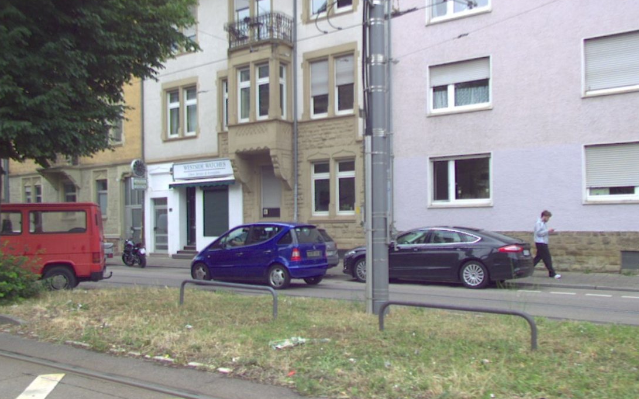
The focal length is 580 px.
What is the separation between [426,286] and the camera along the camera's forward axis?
565 inches

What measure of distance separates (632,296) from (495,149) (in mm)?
6672

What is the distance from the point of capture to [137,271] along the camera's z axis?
804 inches

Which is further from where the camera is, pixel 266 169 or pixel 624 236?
pixel 266 169

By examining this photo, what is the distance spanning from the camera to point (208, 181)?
23.8 m

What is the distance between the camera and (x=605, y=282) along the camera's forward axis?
14.6 metres

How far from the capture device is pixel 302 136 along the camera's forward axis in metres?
21.7

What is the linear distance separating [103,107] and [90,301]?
14.3 feet

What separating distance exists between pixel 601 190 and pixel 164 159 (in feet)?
57.1

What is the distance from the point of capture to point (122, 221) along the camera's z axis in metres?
27.3

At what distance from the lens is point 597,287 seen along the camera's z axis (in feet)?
45.8

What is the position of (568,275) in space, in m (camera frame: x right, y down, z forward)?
(6.75, 2.02, 16.17)

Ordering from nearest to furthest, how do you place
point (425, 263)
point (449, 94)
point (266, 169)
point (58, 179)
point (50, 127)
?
point (50, 127) → point (425, 263) → point (449, 94) → point (266, 169) → point (58, 179)

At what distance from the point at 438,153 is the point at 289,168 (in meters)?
5.71

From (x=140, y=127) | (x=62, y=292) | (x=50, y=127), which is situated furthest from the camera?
(x=140, y=127)

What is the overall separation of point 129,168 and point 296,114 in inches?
385

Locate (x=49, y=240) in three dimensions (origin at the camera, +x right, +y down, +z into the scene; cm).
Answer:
(-576, 84, 1218)

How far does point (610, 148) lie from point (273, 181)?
38.1 feet

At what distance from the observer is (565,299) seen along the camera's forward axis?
1163cm

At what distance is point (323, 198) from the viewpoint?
23212mm

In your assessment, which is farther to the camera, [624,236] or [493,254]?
[624,236]

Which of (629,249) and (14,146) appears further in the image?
(629,249)

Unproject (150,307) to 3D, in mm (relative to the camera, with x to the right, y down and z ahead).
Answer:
(-2677, 1667, 9093)
